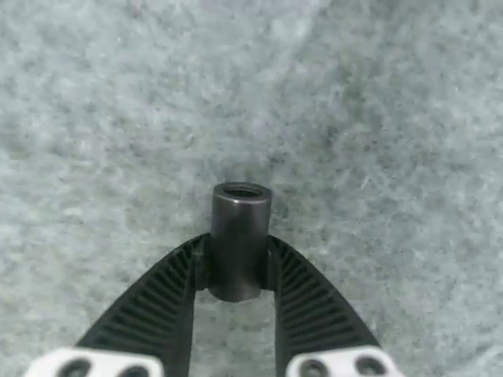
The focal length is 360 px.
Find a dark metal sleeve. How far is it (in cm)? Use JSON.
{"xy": [240, 210], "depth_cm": 10.9}
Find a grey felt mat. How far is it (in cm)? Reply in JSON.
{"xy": [94, 118], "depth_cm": 11.7}
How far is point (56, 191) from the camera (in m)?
0.120
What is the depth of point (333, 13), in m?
0.115
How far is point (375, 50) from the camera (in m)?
0.118
